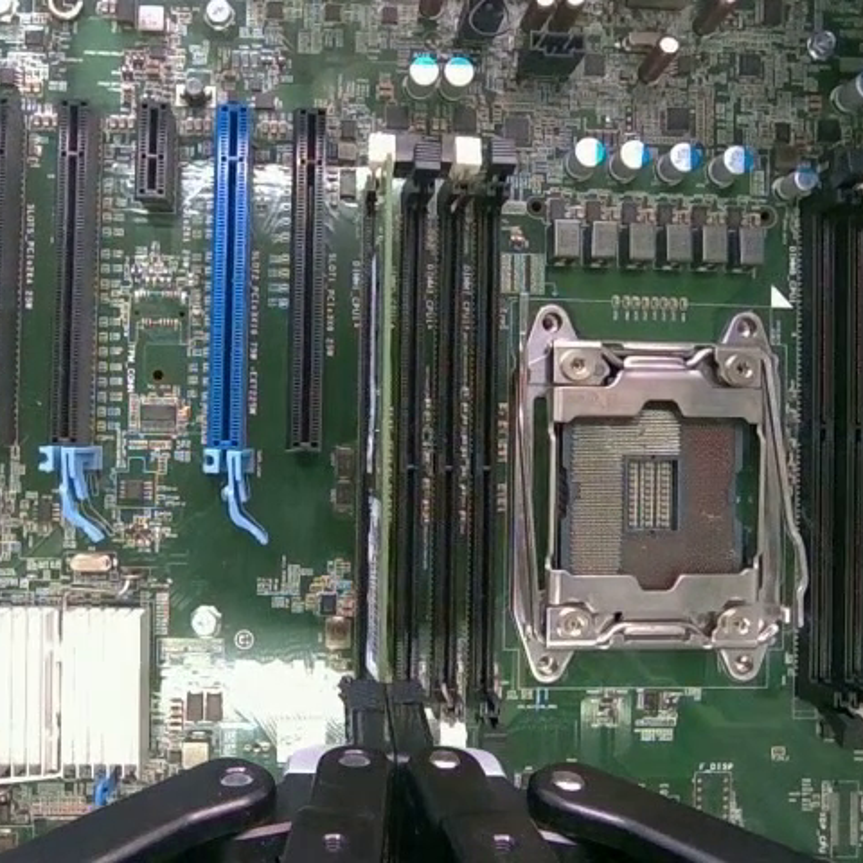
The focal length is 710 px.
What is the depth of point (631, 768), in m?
0.196
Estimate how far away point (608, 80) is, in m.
0.198
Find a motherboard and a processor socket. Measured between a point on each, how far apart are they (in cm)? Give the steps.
Motherboard: at (461, 349), depth ≈ 19.3 cm
Processor socket: at (648, 444), depth ≈ 19.3 cm
Offset in the image plane ≈ 5.8 cm
Depth offset = 19.3 - 19.3 = 0.0 cm
Straight-line distance = sqrt(offset in the image plane^2 + depth offset^2) = sqrt(5.8^2 + 0.0^2) = 5.8 cm
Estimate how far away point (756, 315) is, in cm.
19.9
